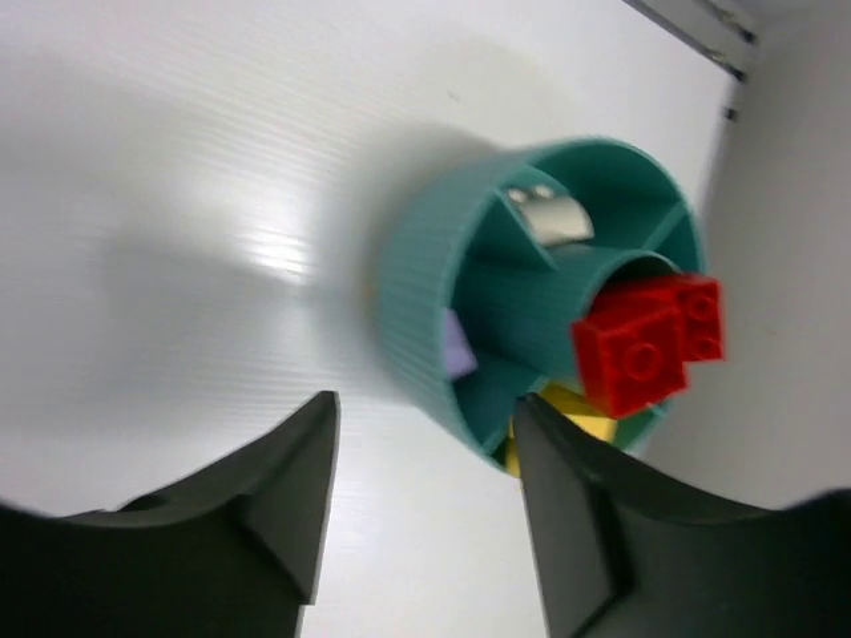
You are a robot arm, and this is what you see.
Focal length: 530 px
Do you know how far the fingertips are from the purple brick at (456, 350) in metres? Just the number.
=> 0.081
Along the approach direction, how far is the round teal dish at (439, 285) past the fingertips in metres? Just the number.
=> 0.054
How far to the left or right of where the gripper is pointing is the round teal dish at (439, 285) in metres?
=> right by 0.005
